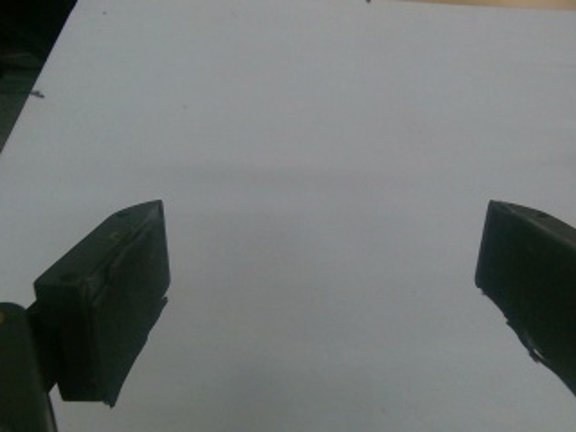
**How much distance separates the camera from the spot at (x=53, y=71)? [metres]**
Roughly 0.214 metres.

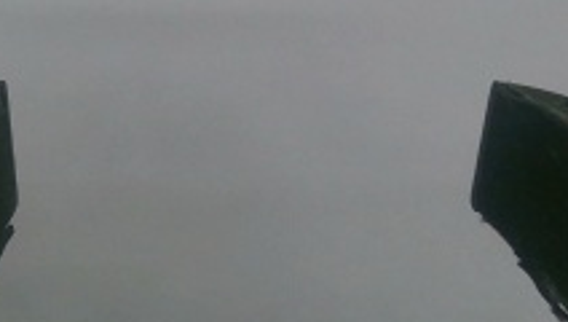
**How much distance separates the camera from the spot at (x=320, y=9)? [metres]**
Roughly 0.184 metres.

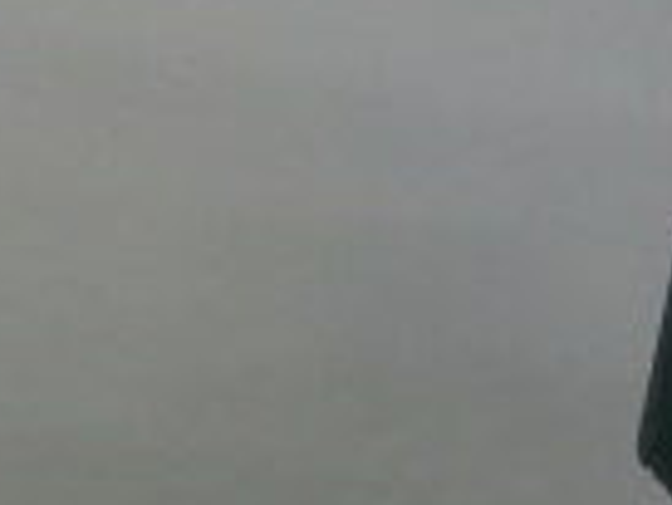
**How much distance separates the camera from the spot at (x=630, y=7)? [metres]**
Roughly 0.202 metres.

